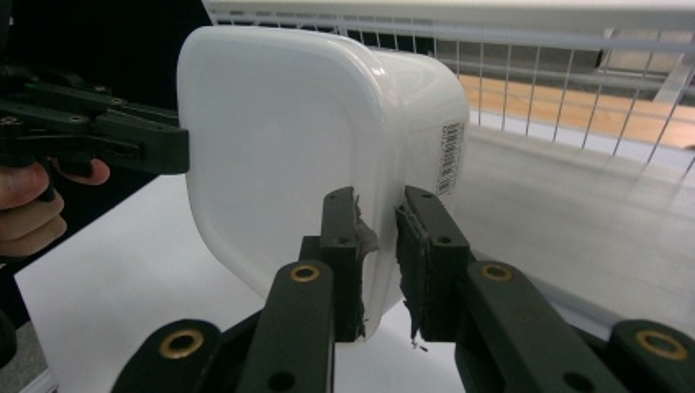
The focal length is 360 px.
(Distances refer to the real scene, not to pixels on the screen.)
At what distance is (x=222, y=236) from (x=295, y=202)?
0.208ft

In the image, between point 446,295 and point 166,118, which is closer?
point 446,295

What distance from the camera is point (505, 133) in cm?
37.3

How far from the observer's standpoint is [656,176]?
293 mm

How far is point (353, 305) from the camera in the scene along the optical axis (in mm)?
76

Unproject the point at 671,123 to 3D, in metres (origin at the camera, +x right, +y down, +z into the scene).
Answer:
(0.326, -0.073, 0.355)

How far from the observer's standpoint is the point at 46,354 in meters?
0.34

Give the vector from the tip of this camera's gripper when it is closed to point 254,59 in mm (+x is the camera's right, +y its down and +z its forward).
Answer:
(-45, -61, 28)

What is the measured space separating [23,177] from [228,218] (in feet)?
0.31

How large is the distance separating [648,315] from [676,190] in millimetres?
119

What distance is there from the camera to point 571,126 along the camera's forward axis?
0.37 m

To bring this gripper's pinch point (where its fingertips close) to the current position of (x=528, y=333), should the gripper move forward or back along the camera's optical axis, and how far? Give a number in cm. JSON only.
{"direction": "back", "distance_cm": 5.9}

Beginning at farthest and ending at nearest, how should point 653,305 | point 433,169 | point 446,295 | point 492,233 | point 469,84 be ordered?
point 469,84 > point 492,233 > point 653,305 > point 433,169 > point 446,295

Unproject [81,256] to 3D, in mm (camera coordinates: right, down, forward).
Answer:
(-319, 72, 424)

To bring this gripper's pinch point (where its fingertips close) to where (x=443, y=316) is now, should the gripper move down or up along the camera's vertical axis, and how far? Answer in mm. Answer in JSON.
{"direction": "down", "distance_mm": 20}

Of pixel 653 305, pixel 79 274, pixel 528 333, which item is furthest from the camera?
pixel 79 274

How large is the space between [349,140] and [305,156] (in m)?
0.03

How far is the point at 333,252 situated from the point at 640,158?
36.9cm

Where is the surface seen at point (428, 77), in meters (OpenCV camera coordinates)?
(0.029, -0.042, 0.127)

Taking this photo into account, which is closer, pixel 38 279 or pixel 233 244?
pixel 233 244

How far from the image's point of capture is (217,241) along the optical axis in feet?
0.66

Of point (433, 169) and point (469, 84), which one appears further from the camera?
point (469, 84)

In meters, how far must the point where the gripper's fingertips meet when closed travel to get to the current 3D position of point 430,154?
0.03

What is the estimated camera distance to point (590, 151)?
329 mm

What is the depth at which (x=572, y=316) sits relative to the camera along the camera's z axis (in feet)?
0.82

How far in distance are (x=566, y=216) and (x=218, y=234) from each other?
265 millimetres

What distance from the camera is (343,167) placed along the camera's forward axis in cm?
11.9
